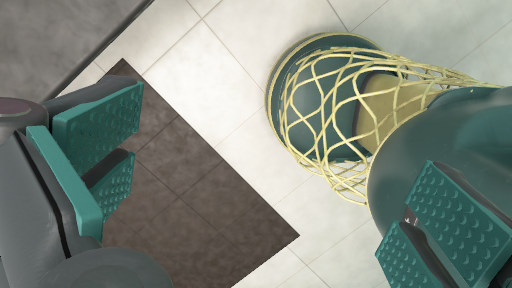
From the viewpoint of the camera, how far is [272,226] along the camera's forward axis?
1657 millimetres

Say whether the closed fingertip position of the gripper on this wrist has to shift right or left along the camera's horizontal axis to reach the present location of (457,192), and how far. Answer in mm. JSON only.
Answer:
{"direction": "right", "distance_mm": 60}

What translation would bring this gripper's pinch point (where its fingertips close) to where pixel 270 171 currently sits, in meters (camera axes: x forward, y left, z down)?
(1.417, -0.066, 0.124)

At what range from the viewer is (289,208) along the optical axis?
5.367ft

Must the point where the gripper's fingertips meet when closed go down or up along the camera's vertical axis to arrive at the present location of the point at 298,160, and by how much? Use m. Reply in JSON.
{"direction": "down", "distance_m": 0.044}

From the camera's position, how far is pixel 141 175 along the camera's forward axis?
1.467 metres

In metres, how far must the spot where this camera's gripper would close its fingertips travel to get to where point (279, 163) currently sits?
1.413

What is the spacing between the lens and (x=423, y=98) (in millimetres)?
636

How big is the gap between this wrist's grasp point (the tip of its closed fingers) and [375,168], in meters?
0.529

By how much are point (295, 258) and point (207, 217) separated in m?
0.574

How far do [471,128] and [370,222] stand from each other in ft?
4.489

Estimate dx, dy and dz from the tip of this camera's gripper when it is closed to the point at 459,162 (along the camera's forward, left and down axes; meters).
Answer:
(0.299, -0.276, 0.012)

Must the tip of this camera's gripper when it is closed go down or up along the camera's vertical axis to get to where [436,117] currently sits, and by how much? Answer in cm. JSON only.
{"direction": "up", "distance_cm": 6.0}

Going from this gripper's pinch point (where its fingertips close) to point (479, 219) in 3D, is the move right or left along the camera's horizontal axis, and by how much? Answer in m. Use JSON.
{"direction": "right", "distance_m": 0.060}

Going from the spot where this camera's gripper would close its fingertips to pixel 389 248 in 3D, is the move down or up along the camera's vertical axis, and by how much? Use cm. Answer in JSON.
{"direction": "down", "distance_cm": 3.0}

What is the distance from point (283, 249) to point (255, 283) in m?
0.277

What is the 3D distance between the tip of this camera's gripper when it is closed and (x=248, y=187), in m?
1.443

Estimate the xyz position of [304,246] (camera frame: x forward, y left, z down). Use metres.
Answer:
(1.737, -0.273, 0.577)

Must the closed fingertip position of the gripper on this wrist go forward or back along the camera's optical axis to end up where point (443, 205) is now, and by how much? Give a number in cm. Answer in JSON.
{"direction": "back", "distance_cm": 2.1}

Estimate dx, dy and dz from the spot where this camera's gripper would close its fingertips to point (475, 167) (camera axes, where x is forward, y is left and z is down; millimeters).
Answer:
(277, -282, 17)
